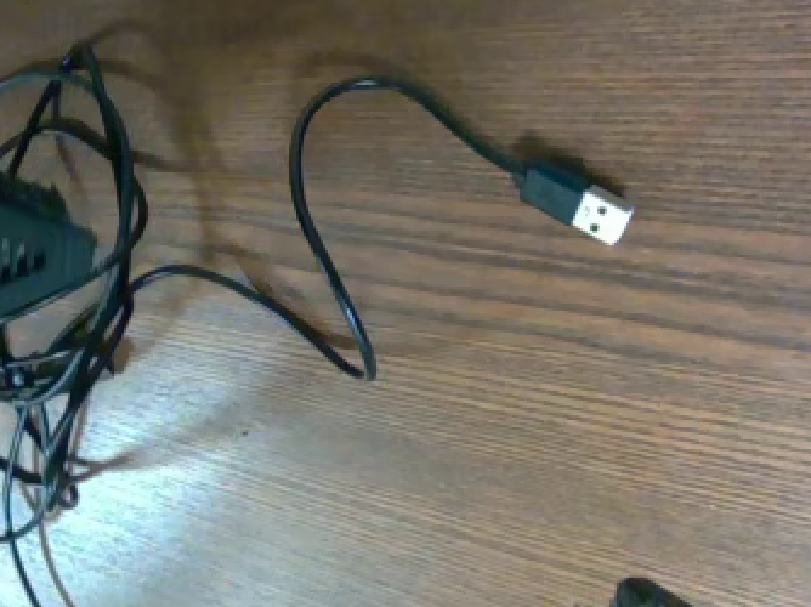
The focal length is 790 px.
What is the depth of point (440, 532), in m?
0.258
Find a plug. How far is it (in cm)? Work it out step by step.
Location: (557, 188)
Edges: (525, 171), (626, 229)
Span in pixels = √((626 − 525)² + (229 − 171)²) = 116 px
Real span ≈ 3.1 cm
Depth = focal length × real span ÷ span in pixels = 790 × 3.1 ÷ 116 = 21.1 cm
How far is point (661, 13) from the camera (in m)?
0.200
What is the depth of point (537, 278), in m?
0.228
